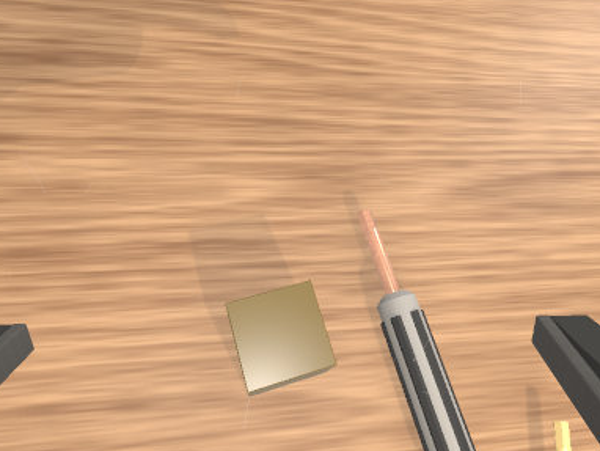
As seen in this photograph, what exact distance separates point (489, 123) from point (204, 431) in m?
0.205

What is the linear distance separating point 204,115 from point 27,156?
0.262ft

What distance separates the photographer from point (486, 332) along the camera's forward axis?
20.3 cm

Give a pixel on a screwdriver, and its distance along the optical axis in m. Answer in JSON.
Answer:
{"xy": [420, 370], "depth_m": 0.177}

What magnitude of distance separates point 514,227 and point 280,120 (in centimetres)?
12.8

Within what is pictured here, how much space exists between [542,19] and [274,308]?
0.250 m

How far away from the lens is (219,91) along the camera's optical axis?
239 mm

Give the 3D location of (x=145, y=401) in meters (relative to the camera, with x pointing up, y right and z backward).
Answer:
(-0.068, -0.059, -0.181)

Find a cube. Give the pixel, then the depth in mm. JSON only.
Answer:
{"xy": [280, 337], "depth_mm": 163}

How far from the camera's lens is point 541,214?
22.9cm

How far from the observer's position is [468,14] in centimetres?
27.7

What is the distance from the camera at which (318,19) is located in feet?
0.864

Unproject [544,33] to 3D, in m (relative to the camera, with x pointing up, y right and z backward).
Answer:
(0.116, 0.148, -0.277)

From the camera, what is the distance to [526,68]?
0.265 metres

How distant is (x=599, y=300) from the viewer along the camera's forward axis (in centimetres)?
21.3

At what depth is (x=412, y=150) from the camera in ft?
0.775
